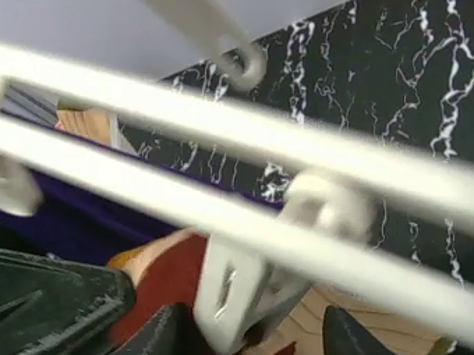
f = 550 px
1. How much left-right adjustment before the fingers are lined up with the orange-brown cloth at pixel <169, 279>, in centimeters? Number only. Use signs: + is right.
-2.7
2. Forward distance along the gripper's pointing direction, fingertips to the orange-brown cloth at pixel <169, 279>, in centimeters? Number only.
2.1
